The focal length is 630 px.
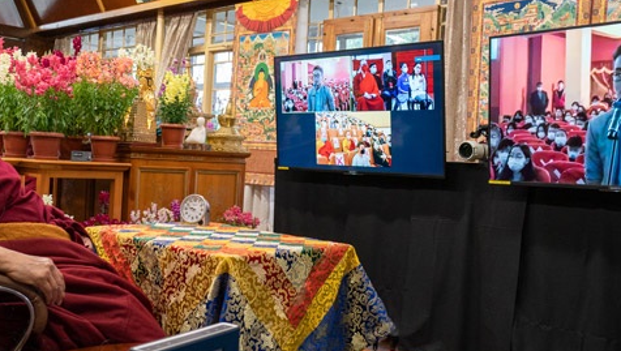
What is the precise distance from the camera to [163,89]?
11.6 feet

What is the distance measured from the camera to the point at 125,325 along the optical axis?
1412 mm

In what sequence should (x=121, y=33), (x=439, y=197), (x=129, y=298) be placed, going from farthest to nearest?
(x=121, y=33) → (x=439, y=197) → (x=129, y=298)

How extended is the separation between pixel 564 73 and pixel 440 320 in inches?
56.0

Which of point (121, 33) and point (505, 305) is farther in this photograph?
point (121, 33)

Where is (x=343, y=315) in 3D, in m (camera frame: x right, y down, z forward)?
(0.10, 0.42, 1.90)

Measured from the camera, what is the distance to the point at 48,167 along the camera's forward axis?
283 cm

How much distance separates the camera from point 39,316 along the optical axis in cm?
123

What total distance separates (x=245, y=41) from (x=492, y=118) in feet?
10.4

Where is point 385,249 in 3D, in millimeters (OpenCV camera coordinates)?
(441, 441, 3728)

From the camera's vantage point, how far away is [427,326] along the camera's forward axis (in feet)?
11.3

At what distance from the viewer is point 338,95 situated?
3.72 m

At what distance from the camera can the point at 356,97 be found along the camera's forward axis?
364 centimetres

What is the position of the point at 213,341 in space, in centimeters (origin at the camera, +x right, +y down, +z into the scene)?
(-16, 27, 101)

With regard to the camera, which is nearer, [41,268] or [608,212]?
[41,268]

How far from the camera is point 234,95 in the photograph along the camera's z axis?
5.91 metres

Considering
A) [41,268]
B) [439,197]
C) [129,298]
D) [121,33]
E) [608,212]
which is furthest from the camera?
[121,33]

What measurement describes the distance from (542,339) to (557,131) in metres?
1.01

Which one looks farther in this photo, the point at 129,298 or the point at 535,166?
the point at 535,166

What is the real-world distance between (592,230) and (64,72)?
2591 millimetres

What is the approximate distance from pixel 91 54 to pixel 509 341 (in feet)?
8.23

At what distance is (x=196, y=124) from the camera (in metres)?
3.79

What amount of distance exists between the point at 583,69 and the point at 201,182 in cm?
199
